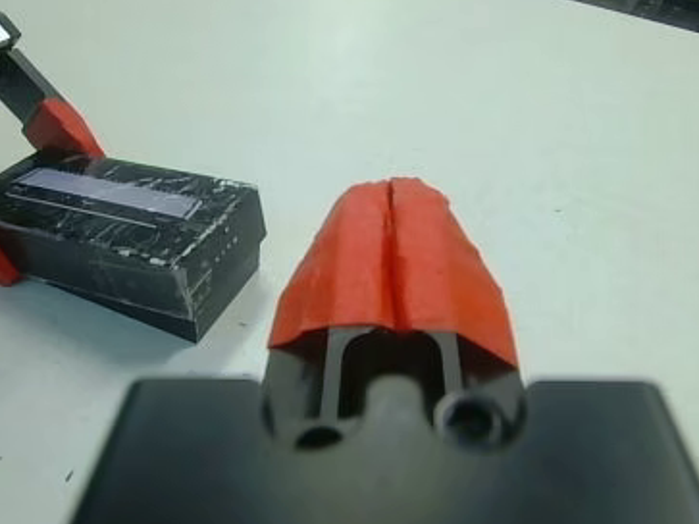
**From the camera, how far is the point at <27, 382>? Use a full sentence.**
From the viewpoint of this photo, the point at <27, 382> is 20.5cm away.

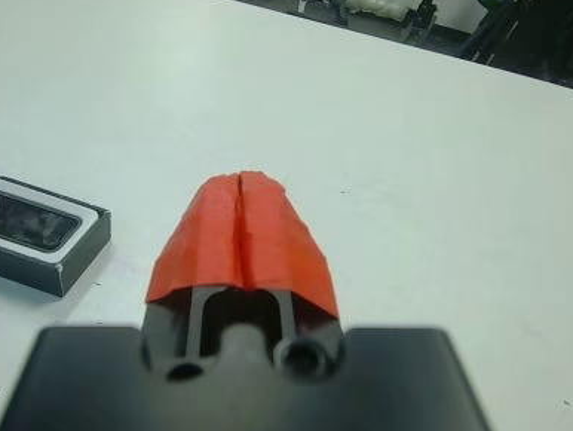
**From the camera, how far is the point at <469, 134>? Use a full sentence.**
From the viewpoint of this photo, the point at <469, 134> is 45.3cm away.

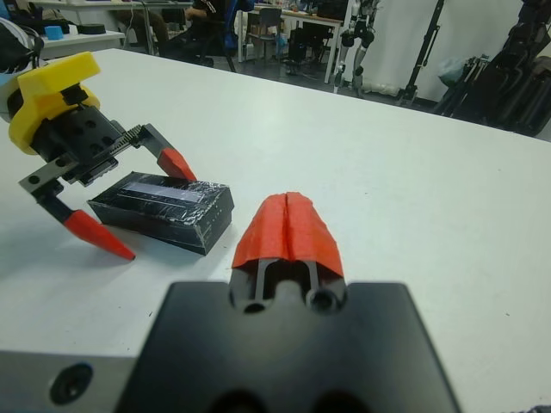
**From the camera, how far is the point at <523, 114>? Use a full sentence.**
From the viewpoint of this photo, the point at <523, 114> is 216.1cm away.

